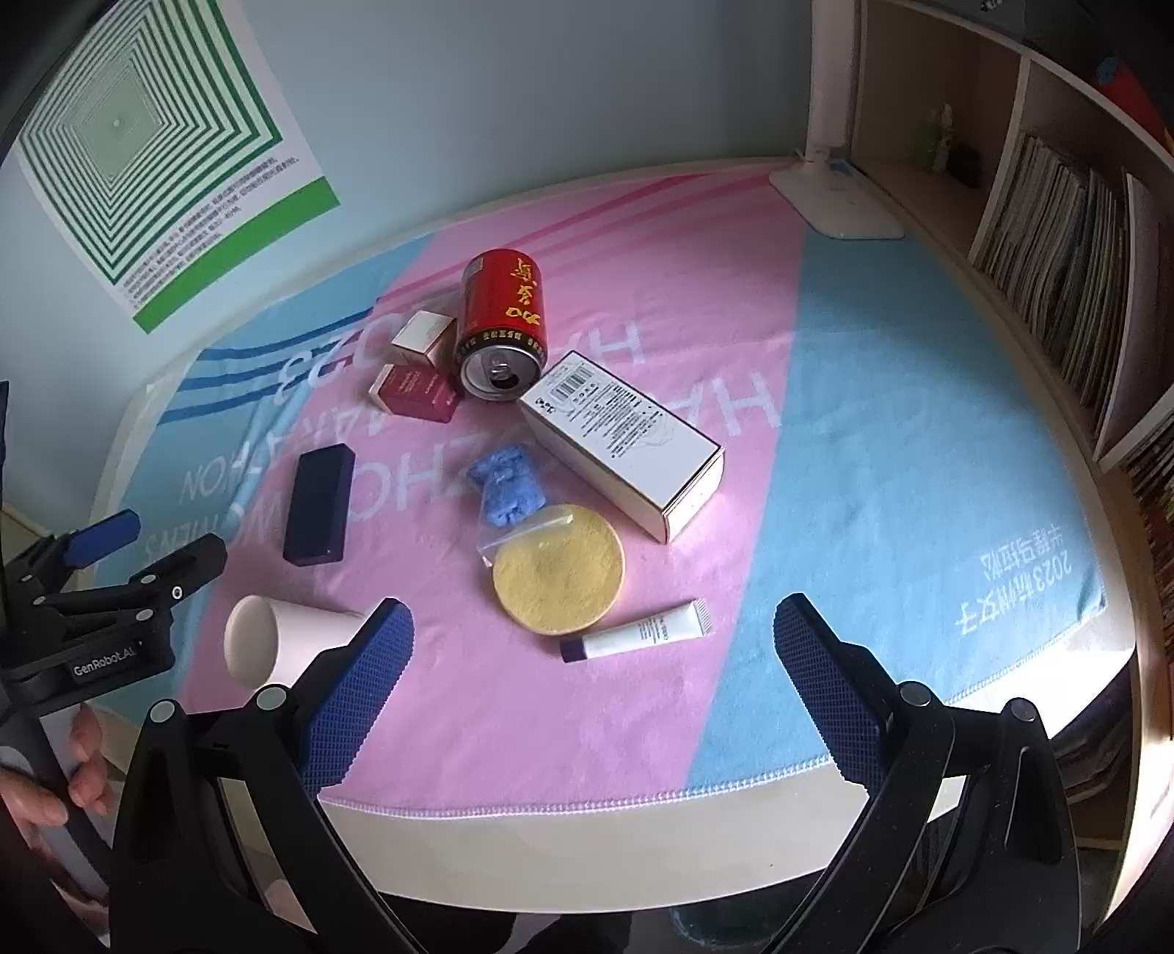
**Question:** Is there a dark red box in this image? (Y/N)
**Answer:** Y

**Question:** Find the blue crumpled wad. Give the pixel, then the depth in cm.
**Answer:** column 507, row 485, 26.0 cm

